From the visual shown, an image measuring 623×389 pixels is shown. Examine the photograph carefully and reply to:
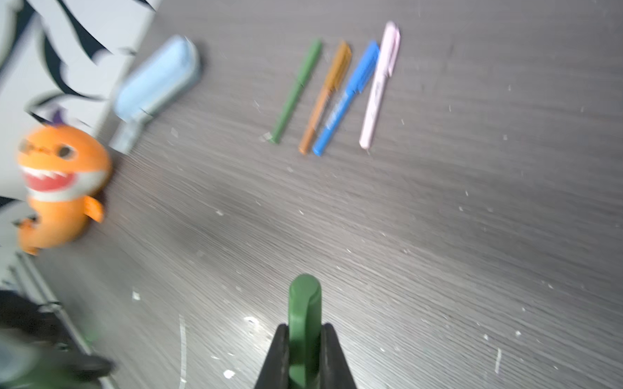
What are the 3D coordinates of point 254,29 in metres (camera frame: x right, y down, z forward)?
(-0.093, -0.251, 0.388)

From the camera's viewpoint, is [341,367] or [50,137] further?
[50,137]

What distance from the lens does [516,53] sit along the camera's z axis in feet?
0.756

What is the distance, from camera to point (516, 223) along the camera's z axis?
19.7 cm

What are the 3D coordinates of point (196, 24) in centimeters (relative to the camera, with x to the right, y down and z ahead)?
(-22.6, -30.9, 46.3)

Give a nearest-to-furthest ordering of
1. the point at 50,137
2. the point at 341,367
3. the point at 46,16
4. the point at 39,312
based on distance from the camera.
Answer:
the point at 341,367, the point at 39,312, the point at 50,137, the point at 46,16

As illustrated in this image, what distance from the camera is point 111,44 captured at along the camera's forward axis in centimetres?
52.8

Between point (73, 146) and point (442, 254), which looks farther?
point (73, 146)

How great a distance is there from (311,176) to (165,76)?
1.008 feet

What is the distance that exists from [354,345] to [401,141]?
19.6 centimetres

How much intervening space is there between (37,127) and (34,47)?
0.140 m

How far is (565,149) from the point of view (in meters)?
0.198

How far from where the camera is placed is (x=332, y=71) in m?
0.296

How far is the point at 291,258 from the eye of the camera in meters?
0.267

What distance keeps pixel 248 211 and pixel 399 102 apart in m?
0.218

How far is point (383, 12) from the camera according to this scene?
0.984 ft

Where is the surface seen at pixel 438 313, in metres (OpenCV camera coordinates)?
(0.109, 0.096, 0.202)

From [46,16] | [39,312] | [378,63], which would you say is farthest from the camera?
[46,16]

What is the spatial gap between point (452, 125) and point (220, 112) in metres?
0.319

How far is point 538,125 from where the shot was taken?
20.9cm

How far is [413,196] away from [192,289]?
0.973 feet

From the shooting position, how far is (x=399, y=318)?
21.2 centimetres
